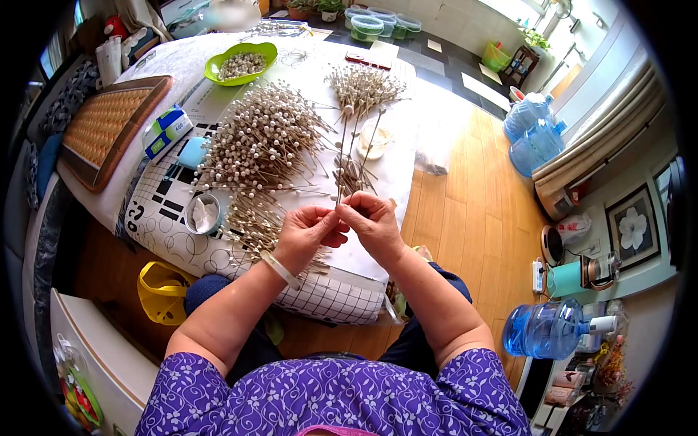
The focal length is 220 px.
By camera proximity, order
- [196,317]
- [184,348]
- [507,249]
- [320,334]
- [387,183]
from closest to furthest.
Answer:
1. [184,348]
2. [196,317]
3. [387,183]
4. [320,334]
5. [507,249]

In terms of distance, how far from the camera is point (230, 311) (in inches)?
10.19

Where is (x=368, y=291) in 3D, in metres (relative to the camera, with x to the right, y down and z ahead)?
(0.045, 0.144, 0.403)

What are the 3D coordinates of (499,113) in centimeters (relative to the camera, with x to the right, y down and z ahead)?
(126.5, -83.3, 136.2)

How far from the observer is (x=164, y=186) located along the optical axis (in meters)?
0.407

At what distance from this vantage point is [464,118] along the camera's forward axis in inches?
46.88

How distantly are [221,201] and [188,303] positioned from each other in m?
0.216

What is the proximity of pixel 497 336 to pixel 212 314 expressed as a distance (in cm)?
112.3

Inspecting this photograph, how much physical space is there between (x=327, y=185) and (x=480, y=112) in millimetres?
1469

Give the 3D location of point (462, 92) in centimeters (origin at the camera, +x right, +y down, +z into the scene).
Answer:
(92.7, -96.5, 138.2)

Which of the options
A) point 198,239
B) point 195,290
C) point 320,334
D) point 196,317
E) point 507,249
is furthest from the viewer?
point 507,249

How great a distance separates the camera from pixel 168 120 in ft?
1.275

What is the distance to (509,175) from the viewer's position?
43.06 inches

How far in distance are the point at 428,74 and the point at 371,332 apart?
5.865 ft

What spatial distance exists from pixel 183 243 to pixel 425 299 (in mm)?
468

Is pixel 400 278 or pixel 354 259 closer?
pixel 400 278

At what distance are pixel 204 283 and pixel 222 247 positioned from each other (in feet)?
0.291

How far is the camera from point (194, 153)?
43.4 cm

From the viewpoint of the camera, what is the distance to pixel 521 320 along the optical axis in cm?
67.4

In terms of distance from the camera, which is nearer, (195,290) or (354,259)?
(195,290)

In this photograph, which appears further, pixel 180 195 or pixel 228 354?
pixel 180 195

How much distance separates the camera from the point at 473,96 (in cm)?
137.6

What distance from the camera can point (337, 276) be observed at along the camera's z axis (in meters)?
0.399
